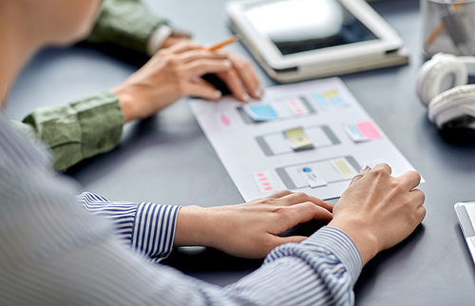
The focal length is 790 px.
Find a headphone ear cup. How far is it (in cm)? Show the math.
Pixel: (438, 75)
Edges: (417, 91), (462, 62)
Size in pixels = √((462 - 417)² + (91 - 62)²) = 54 px
True size ≈ 7.0 cm
Depth = focal length · true size / size in pixels = 790 · 7.0 / 54 = 102.4 cm
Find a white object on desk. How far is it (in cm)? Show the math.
Pixel: (290, 163)
Edges: (204, 133), (400, 152)
Size in pixels = √((400 - 204)² + (152 - 133)²) = 197 px
True size ≈ 24.9 cm
Depth = focal length · true size / size in pixels = 790 · 24.9 / 197 = 99.9 cm
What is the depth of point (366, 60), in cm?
116.0
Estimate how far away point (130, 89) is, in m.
1.099
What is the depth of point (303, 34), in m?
1.201
